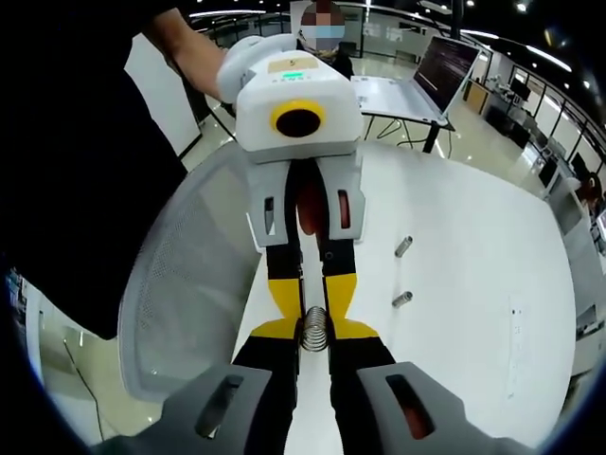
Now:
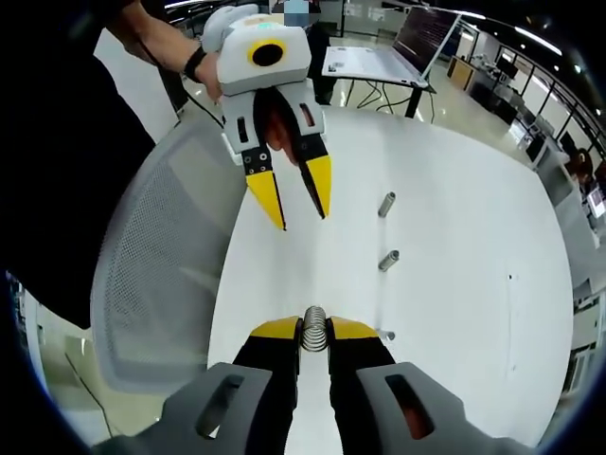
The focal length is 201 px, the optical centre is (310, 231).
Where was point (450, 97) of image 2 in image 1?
[465, 121]
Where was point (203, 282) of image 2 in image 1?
[227, 303]
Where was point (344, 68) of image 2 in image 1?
[368, 104]
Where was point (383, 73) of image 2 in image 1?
[405, 110]
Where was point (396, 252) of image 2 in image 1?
[409, 293]
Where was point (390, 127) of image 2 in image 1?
[409, 163]
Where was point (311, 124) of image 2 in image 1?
moved
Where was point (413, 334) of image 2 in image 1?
[418, 363]
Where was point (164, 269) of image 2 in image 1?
[190, 292]
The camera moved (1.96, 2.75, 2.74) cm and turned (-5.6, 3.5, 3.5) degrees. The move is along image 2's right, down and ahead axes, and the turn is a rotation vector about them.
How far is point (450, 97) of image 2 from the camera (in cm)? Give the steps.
In image 1: (465, 121)
Lens distortion: too large to triangulate
Depth by eye ≈ 226.9 cm
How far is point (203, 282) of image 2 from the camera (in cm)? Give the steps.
In image 1: (227, 303)
Lens distortion: too large to triangulate
Depth by eye ≈ 34.7 cm
